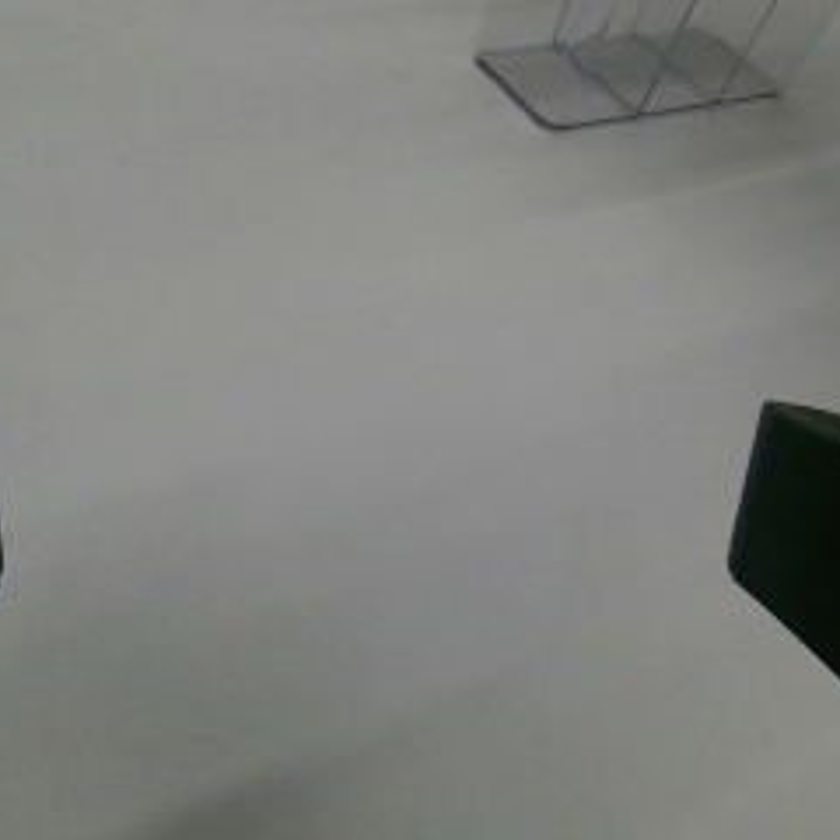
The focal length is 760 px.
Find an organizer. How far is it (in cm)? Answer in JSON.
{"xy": [596, 61], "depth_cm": 30.8}
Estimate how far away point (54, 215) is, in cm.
23.2
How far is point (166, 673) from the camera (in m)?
0.152
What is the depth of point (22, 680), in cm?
14.8
